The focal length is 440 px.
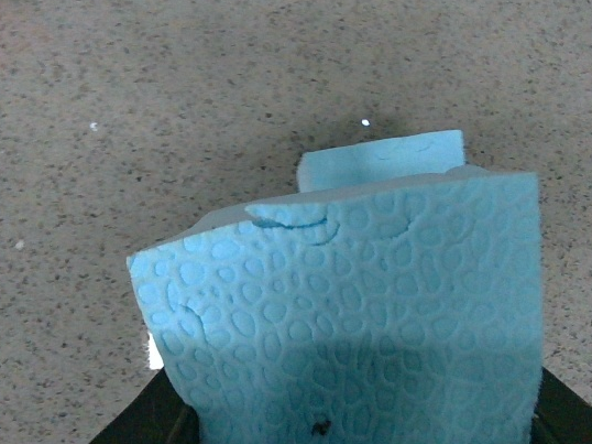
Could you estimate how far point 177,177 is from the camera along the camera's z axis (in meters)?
0.221

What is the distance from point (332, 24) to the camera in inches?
9.05

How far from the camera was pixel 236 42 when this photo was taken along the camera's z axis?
0.741ft

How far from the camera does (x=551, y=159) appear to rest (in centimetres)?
23.2

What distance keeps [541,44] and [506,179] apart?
0.732 ft

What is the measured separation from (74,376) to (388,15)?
0.797 ft

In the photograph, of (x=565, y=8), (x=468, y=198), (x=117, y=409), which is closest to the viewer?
(x=468, y=198)

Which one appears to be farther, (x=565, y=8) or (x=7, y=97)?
(x=565, y=8)

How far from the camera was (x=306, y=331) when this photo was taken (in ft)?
0.210

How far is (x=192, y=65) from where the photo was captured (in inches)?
8.81

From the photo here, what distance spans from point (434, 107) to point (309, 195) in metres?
0.185

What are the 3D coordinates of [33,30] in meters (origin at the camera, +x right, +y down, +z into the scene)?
(-0.130, -0.095, 0.219)

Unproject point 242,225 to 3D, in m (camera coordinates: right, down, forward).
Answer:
(-0.008, 0.000, 0.064)

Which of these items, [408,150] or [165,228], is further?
[165,228]

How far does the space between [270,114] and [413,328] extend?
0.179m

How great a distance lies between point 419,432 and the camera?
0.064m

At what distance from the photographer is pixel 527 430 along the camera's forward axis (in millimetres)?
65

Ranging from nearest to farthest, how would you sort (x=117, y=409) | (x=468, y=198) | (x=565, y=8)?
(x=468, y=198) → (x=117, y=409) → (x=565, y=8)

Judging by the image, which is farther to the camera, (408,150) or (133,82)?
(133,82)

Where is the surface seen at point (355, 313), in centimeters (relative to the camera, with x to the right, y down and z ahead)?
(0.9, 1.3, 6.3)

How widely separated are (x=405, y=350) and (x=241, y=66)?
0.637 feet

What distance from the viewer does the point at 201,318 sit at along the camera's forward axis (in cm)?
6.6

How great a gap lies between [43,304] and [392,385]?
0.666ft
